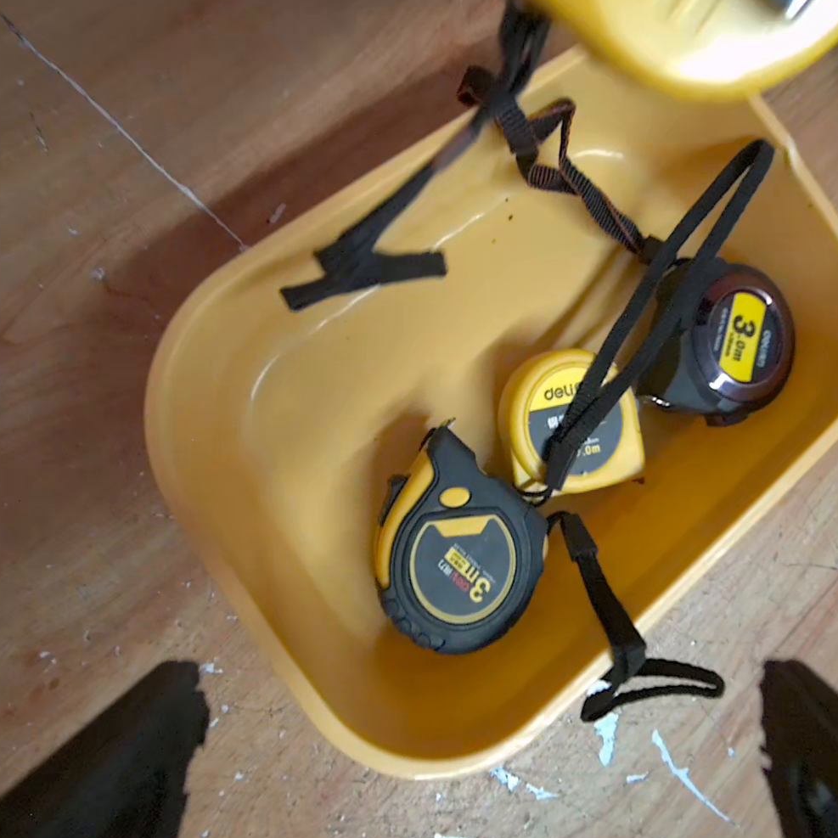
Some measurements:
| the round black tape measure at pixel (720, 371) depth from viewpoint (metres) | 0.236 |
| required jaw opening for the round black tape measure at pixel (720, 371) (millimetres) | 51 |
